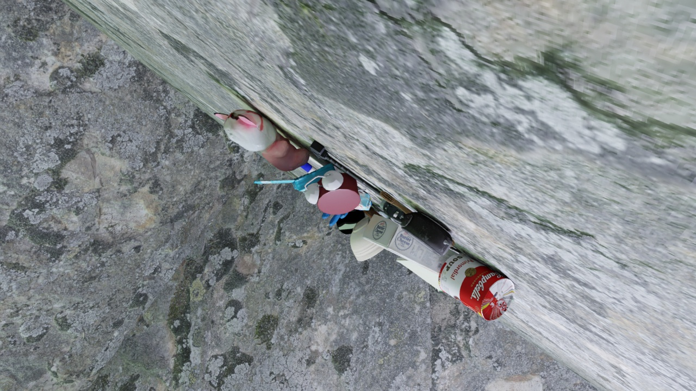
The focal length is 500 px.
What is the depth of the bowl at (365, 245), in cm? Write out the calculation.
Endpoints: (365, 216), (365, 260)
Real size ≈ 12.3 cm
Apparent size = 260 - 216 = 44 px
Distance from the camera = focal length × real size / apparent size = 500 × 12.3 / 44 = 139.8 cm
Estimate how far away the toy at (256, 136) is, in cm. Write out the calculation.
Endpoints: (216, 112), (300, 166)
Real size ≈ 23.0 cm
Apparent size = √((300 - 216)² + (166 - 112)²) = 100 px
Distance from the camera = focal length × real size / apparent size = 500 × 23.0 / 100 = 115.0 cm
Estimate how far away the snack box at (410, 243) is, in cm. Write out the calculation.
Endpoints: (366, 224), (443, 262)
Real size ≈ 17.9 cm
Apparent size = √((443 - 366)² + (262 - 224)²) = 86 px
Distance from the camera = focal length × real size / apparent size = 500 × 17.9 / 86 = 104.1 cm
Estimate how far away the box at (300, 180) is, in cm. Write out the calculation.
Endpoints: (255, 183), (333, 166)
Real size ≈ 18.7 cm
Apparent size = √((333 - 255)² + (183 - 166)²) = 80 px
Distance from the camera = focal length × real size / apparent size = 500 × 18.7 / 80 = 116.9 cm
